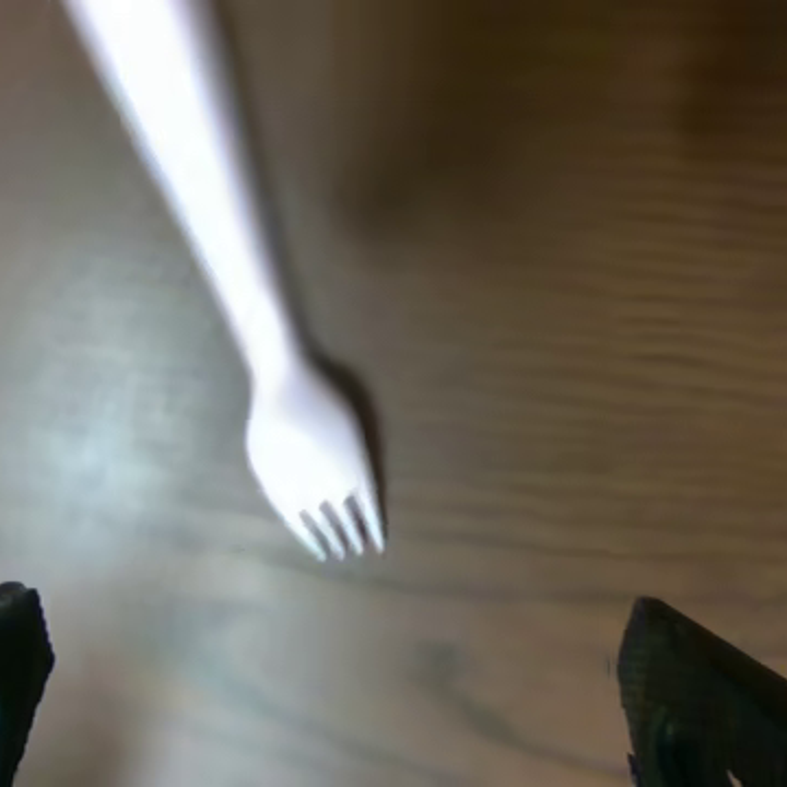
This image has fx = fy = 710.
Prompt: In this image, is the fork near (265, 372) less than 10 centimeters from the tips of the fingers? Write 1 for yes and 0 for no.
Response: 1

